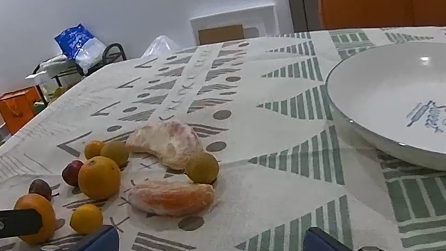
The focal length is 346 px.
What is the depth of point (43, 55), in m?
2.17
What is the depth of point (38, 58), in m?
2.19
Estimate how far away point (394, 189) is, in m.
0.21
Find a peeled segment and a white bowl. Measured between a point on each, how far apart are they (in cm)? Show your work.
Peeled segment: pixel (172, 197), depth: about 24.7 cm
White bowl: pixel (434, 102), depth: about 27.7 cm
Gap across the image: about 25.5 cm
Depth gap = 27.7 - 24.7 = 3.0 cm
Distance = sqrt(gap across the image^2 + depth gap^2) = sqrt(25.5^2 + 3.0^2) = 25.7 cm
